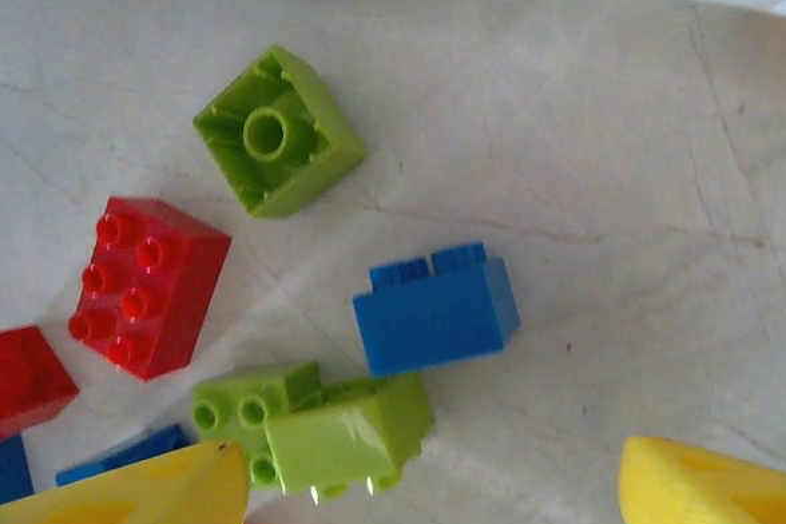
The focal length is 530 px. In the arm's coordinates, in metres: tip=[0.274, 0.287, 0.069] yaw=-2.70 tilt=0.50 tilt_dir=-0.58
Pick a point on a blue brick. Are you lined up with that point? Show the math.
Blue brick: at (435, 308)
Spot straight below the gripper: (483, 387)
Offset right in the image ≈ -0.005 m
Offset up in the image ≈ 0.025 m
Image right, in the arm's axes = (cos(yaw), sin(yaw)) = (cos(-2.70), sin(-2.70)) = (-0.904, -0.427)
Image up, in the arm's axes = (-sin(yaw), cos(yaw)) = (0.427, -0.904)
Move = offset right × image right + offset up × image up = -0.005 × (-0.904, -0.427) + 0.025 × (0.427, -0.904) = (0.015, -0.020) m
Goal = tip + move = (0.274, 0.287) + (0.015, -0.020) = (0.289, 0.267) m
Distance to move = √(0.015² + (-0.020)²) = 0.025 m
Lined up (within 0.02 m)? 0.025 ≥ 0.02, so no
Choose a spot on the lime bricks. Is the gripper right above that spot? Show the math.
Lime bricks: at (348, 429)
Spot straight below the gripper: (483, 387)
Offset right in the image ≈ -0.027 m
Offset up in the image ≈ -0.003 m
Image right, in the arm's axes = (cos(yaw), sin(yaw)) = (cos(-2.70), sin(-2.70)) = (-0.904, -0.427)
Image up, in the arm's axes = (-sin(yaw), cos(yaw)) = (0.427, -0.904)
Move = offset right × image right + offset up × image up = -0.027 × (-0.904, -0.427) + (-0.003) × (0.427, -0.904) = (0.023, 0.014) m
Goal = tip + move = (0.274, 0.287) + (0.023, 0.014) = (0.297, 0.301) m
Distance to move = √(0.023² + 0.014²) = 0.027 m
Lined up (within 0.02 m)? 0.027 ≥ 0.02, so no
